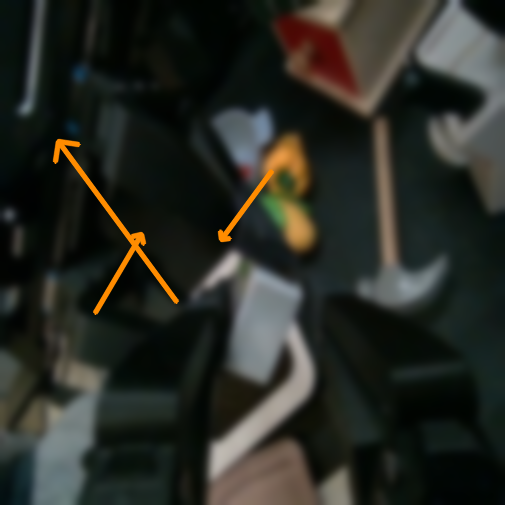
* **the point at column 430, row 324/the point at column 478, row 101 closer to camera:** point at column 478, row 101
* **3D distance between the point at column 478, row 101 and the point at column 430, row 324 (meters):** 0.15
